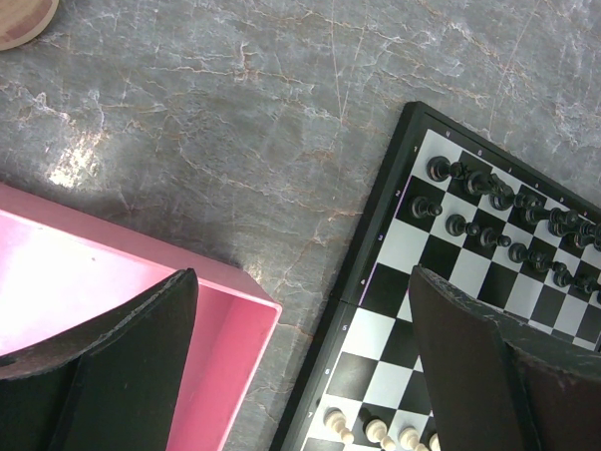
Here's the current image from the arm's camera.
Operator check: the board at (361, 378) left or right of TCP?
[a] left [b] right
b
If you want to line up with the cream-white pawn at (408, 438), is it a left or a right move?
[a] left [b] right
b
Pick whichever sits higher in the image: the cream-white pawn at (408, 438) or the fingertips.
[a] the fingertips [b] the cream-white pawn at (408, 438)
a
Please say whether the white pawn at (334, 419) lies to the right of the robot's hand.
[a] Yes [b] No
a
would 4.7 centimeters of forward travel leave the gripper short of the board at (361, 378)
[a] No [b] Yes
a
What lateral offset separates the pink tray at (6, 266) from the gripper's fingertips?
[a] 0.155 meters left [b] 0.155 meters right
a
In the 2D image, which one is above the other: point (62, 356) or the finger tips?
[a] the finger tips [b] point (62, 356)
a
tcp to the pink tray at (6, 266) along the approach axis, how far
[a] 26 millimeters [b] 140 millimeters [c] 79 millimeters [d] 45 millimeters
d
